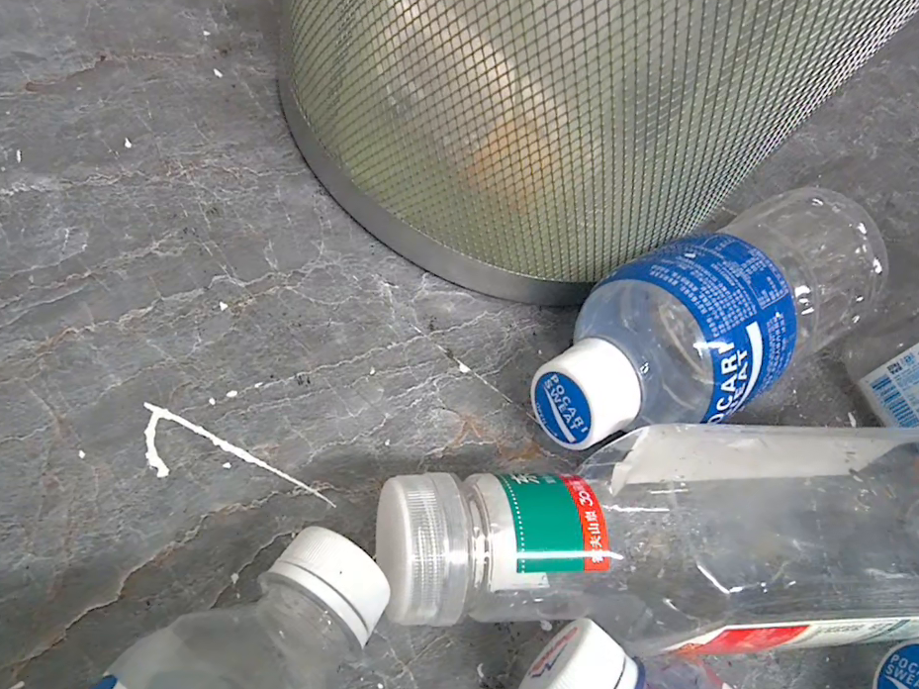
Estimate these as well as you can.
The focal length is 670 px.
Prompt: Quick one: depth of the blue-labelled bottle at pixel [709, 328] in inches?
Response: Depth: 8.5 inches.

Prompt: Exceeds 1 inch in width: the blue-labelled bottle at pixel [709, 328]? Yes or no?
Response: Yes.

